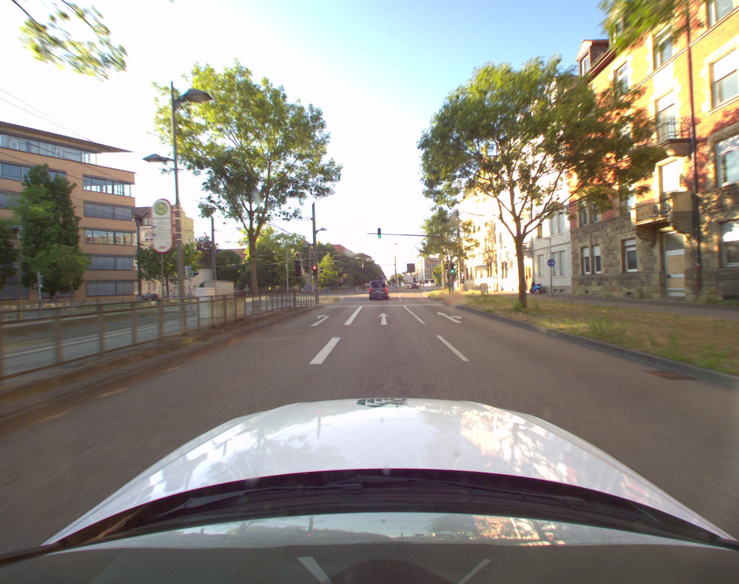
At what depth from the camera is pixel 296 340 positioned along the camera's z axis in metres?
9.02

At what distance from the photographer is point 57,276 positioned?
109ft

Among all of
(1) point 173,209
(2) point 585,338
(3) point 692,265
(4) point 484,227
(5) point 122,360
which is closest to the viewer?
(5) point 122,360

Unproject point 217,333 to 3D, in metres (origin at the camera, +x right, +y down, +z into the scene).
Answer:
(-4.28, 1.14, 8.86)

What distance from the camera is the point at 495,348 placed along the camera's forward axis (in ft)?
23.5

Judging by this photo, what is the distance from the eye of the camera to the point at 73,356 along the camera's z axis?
5973 mm

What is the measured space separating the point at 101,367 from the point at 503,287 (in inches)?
1491

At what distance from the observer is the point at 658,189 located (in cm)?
1585

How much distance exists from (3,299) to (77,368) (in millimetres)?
49496

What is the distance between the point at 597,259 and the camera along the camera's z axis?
832 inches

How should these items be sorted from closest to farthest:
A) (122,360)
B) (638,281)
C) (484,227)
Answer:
(122,360), (638,281), (484,227)

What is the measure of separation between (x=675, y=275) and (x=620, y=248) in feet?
11.9

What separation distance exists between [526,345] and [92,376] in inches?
333

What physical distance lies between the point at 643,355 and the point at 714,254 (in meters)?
13.2

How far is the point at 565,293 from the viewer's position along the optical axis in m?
24.5

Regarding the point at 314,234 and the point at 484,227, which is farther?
the point at 484,227

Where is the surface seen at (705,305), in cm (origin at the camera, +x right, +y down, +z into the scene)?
(1449, 57, 1286)

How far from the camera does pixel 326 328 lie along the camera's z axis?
11196mm

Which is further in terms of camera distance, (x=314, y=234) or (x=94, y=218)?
(x=94, y=218)

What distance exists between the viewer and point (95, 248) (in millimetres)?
42422

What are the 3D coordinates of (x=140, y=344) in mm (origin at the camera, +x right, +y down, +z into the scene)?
(-4531, 1020, 6301)

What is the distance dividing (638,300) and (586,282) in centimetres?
588

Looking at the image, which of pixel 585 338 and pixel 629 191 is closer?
pixel 585 338
